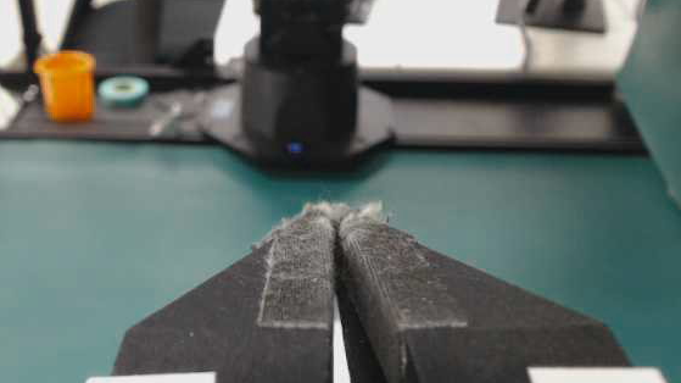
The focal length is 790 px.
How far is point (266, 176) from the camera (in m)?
0.767
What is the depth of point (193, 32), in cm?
174.7
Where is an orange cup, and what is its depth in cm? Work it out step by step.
Location: (66, 83)
Edges: (40, 86), (94, 86)
Size in the image = 94 − 40 = 54 px
Physical size ≈ 5.5 cm
Distance = focal length × physical size ÷ size in the image = 790 × 5.5 ÷ 54 = 80.5 cm
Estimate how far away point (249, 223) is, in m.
0.694
